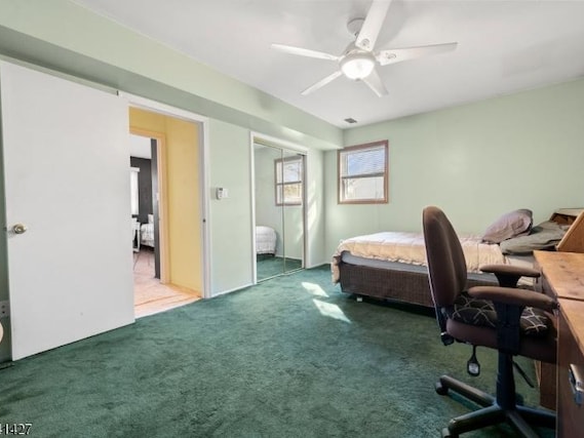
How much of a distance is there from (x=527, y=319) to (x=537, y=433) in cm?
53

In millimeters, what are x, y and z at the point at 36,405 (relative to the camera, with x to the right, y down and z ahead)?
(-1380, 1013, 1571)

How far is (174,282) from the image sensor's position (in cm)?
396

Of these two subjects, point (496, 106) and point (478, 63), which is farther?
point (496, 106)

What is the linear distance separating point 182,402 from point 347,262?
6.91 feet

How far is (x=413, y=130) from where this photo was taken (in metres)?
4.09

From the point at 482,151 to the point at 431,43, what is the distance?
1.92m

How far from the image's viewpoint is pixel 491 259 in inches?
91.5

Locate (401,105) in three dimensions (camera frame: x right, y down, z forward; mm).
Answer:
(1481, -1528, 3645)

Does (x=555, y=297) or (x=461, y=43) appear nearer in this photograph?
(x=555, y=297)

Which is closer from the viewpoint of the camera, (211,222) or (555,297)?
(555,297)

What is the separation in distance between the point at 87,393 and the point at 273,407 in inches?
43.1

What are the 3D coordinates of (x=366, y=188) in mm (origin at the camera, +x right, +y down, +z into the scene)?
(1294, -527, 4680)

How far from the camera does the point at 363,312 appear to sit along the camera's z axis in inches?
109

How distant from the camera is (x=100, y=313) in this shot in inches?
95.9

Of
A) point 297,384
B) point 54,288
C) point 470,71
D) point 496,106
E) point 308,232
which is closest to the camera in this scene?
point 297,384

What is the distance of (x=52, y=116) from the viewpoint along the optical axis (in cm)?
215

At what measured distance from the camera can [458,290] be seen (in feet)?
4.52

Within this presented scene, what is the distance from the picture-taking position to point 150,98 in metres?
2.76

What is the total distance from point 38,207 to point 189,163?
67.5 inches

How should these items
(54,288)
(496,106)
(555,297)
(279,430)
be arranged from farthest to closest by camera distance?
(496,106) → (54,288) → (279,430) → (555,297)

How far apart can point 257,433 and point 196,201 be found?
8.86 feet

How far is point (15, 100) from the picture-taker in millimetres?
1991
